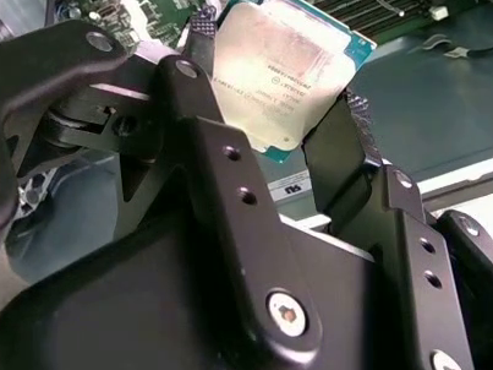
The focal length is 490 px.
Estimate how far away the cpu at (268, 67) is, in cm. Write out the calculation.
Actual size ≈ 4.0 cm
Edge pixels: (215, 34), (330, 105)
Size in pixels = √((330 − 215)² + (105 − 34)²) = 135 px
Depth = focal length × actual size / size in pixels = 490 × 4.0 / 135 = 14.5 cm
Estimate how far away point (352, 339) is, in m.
0.07
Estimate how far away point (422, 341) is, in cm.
6.9
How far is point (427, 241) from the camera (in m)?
0.09
